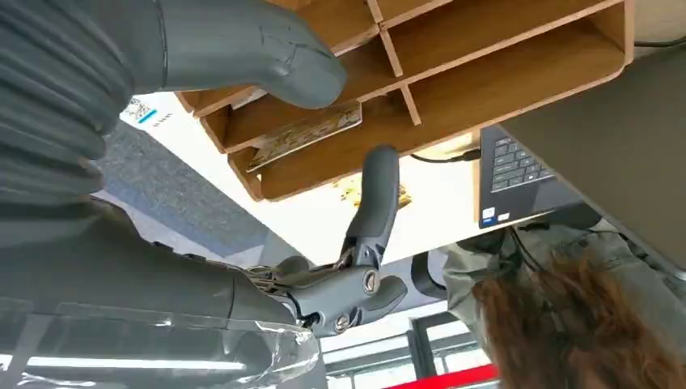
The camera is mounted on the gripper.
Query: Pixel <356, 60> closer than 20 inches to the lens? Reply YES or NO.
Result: YES
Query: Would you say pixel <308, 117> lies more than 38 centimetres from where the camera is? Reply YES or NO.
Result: NO
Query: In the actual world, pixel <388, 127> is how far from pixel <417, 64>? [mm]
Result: 38 millimetres
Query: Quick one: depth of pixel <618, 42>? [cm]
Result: 16 centimetres
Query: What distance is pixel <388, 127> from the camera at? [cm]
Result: 20 centimetres
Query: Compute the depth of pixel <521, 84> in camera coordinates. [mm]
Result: 177 millimetres
